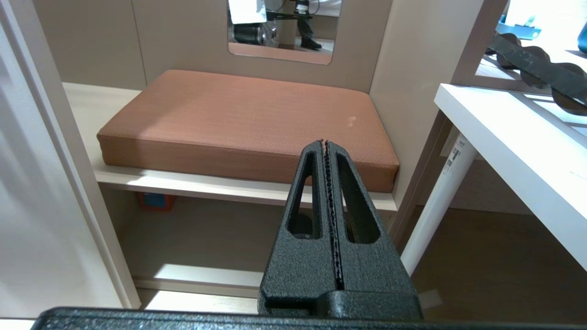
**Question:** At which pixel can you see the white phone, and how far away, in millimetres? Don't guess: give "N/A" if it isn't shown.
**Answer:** N/A

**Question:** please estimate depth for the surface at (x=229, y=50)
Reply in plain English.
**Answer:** Relative to the camera, the surface at (x=229, y=50) sits at a depth of 952 mm.

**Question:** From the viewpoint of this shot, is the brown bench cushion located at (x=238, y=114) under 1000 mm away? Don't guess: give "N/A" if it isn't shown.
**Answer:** yes

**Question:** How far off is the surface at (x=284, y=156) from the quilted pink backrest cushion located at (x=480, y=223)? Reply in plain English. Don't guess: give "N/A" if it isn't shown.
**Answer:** N/A

